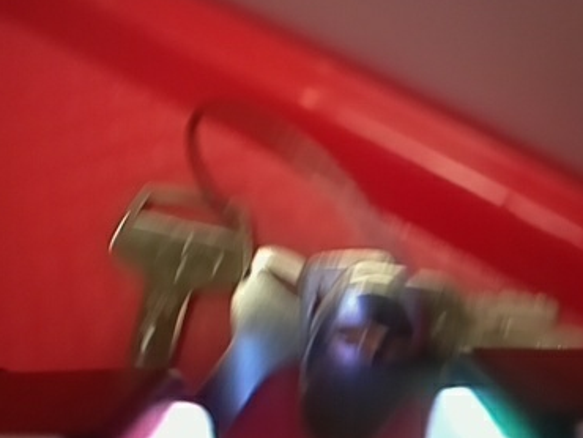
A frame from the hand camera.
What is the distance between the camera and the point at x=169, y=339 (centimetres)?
10.0 cm
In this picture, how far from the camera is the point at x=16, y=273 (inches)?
4.2 in
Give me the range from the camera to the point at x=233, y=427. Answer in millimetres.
97 mm
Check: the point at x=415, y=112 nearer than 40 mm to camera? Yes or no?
No
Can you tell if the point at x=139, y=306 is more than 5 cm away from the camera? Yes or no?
Yes
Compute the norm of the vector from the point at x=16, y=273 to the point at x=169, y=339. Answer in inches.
1.4 in
